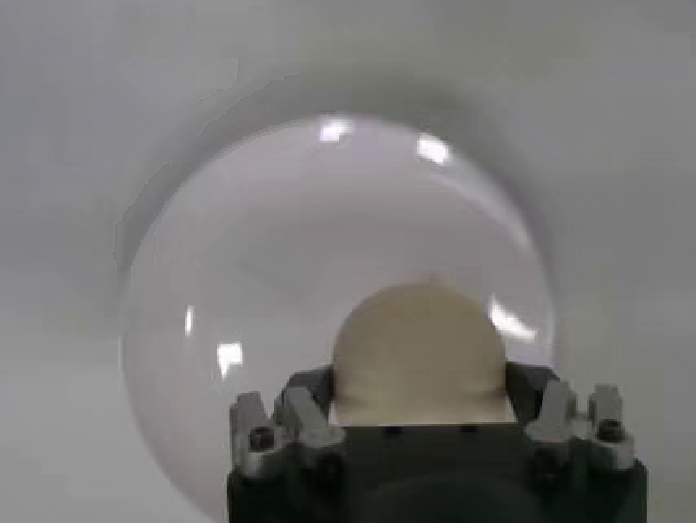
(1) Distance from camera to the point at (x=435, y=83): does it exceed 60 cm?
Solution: nope
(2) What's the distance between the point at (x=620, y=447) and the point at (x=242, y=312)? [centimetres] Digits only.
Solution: 30.5
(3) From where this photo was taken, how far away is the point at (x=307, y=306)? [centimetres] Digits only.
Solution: 40.9
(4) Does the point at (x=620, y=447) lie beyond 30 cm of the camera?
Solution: nope
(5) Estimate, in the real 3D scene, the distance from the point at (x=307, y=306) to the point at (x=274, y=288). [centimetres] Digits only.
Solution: 2.7
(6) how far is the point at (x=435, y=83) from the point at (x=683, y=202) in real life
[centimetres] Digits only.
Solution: 23.2
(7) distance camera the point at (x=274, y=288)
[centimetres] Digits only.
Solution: 40.7
